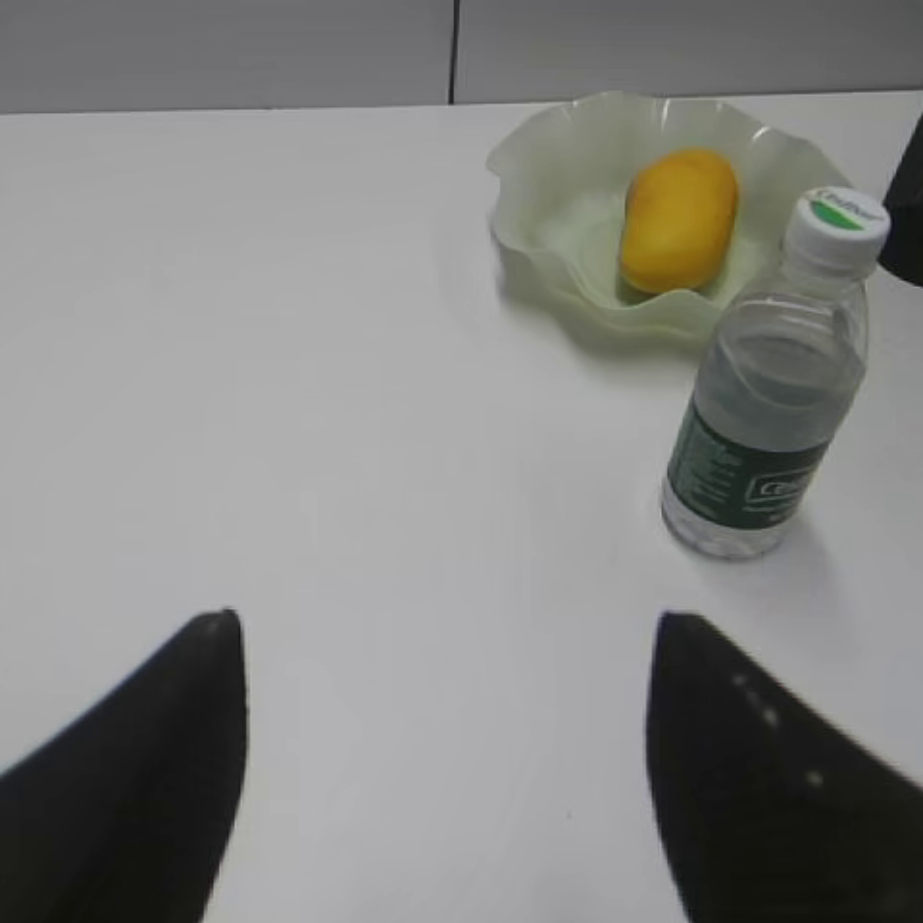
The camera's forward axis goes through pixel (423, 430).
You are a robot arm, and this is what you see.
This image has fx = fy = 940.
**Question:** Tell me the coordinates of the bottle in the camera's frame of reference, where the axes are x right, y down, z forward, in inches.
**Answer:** [5.2, -0.3, 14.1]

